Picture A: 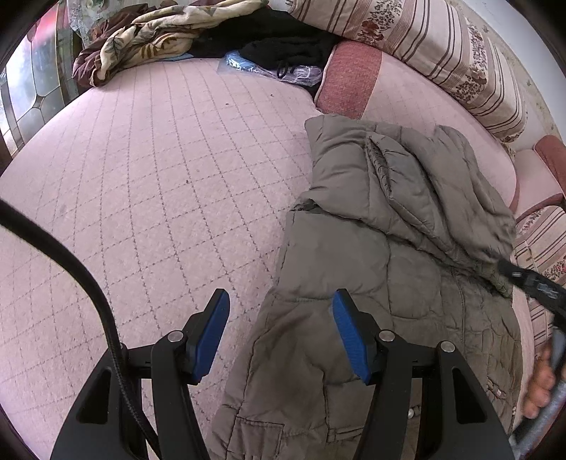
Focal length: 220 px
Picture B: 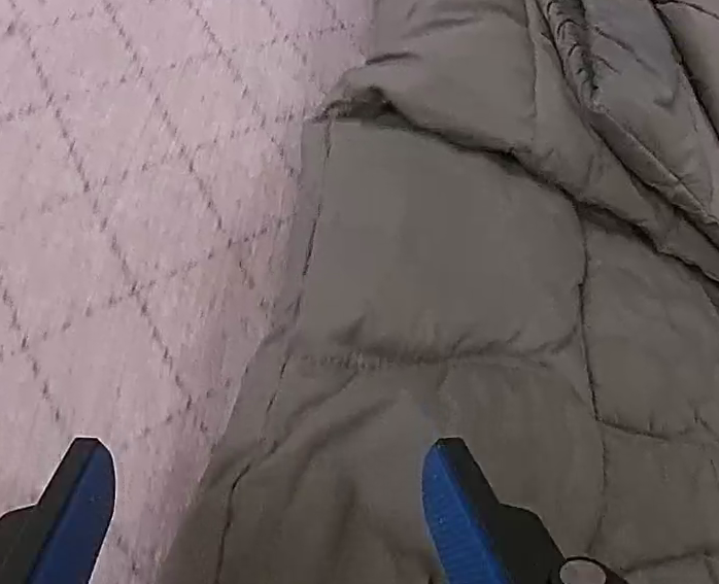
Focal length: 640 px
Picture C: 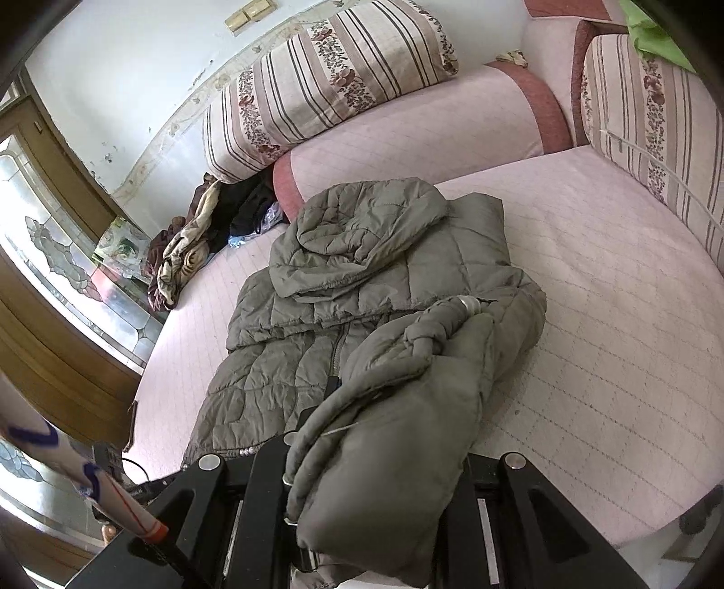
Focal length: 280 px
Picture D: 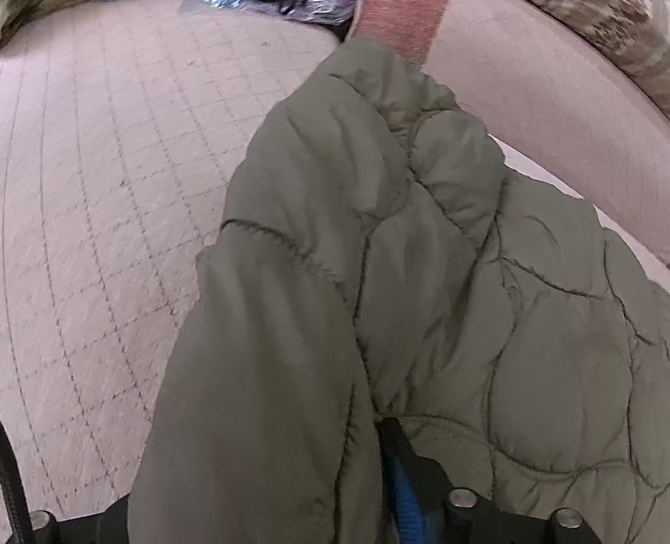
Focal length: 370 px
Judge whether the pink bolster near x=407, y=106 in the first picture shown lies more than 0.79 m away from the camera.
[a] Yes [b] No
b
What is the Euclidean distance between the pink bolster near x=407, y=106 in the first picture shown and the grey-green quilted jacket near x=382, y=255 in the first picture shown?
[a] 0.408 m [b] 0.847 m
a
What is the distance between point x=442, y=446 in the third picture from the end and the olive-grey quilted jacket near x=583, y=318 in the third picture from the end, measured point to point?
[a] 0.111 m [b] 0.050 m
a
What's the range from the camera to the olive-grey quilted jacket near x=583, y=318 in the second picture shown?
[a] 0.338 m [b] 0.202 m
b
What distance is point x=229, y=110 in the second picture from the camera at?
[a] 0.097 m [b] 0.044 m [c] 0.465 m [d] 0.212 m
d
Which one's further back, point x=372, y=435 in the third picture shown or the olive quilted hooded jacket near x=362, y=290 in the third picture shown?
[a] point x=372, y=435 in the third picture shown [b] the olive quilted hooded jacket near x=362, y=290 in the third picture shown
b
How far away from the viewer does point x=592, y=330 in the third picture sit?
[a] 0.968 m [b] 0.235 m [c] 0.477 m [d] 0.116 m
b
